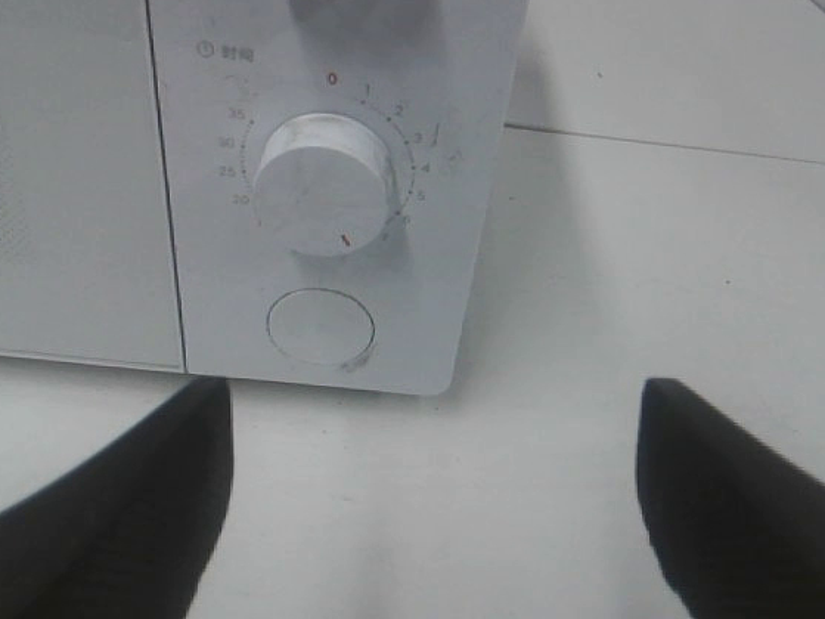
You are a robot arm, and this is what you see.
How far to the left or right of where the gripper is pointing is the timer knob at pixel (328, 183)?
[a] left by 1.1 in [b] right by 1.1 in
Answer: [a]
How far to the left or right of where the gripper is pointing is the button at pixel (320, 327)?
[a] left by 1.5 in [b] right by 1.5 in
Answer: [a]
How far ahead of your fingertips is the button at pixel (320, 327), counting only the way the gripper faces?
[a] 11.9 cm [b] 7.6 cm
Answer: [a]
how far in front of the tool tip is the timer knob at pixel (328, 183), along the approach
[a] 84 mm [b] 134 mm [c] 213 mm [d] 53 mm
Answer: [a]
